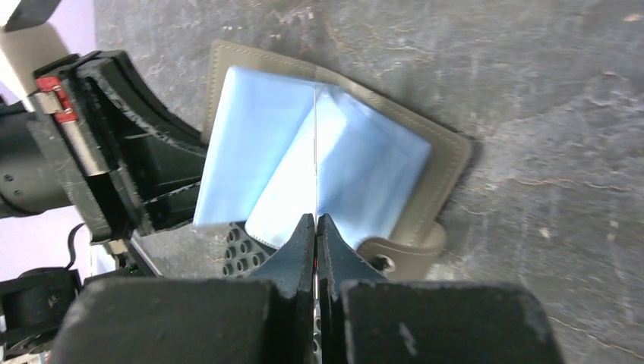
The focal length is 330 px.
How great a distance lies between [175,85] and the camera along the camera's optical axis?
33.2 cm

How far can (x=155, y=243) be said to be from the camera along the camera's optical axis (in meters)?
0.421

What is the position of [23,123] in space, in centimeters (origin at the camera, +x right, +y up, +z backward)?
(-15.0, 3.0, -16.5)

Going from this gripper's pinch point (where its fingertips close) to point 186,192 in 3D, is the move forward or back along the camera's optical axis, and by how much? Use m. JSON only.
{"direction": "forward", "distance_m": 0.053}

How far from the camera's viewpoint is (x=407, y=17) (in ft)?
0.506

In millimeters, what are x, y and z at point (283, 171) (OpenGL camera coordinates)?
(-20, 7, -179)

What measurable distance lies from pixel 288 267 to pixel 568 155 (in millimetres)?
108

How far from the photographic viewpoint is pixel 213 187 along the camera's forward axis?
0.171 m

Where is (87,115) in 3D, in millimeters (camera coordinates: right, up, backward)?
(-112, 33, -157)

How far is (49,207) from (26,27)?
0.091 metres

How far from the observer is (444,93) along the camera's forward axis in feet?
0.479

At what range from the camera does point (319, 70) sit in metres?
0.195

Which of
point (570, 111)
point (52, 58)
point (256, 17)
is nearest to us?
point (570, 111)

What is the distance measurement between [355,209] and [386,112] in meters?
0.051

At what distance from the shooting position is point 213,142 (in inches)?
6.25

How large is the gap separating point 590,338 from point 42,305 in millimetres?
471

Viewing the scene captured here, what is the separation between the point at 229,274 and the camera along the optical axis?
25.2cm

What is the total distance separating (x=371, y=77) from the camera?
0.562ft

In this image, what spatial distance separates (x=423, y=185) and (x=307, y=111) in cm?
6.7

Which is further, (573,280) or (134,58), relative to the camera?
(134,58)

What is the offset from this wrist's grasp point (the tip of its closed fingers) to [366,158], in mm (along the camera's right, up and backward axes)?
(24, 28, -10)

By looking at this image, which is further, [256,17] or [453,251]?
[256,17]

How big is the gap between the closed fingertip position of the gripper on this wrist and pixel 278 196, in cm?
4.0

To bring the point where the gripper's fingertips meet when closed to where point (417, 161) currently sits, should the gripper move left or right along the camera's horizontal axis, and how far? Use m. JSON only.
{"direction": "right", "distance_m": 0.046}

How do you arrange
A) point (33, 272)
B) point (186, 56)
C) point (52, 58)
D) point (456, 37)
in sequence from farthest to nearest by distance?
point (33, 272)
point (186, 56)
point (52, 58)
point (456, 37)

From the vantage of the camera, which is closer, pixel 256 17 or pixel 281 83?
pixel 281 83

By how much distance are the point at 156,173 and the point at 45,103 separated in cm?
6.2
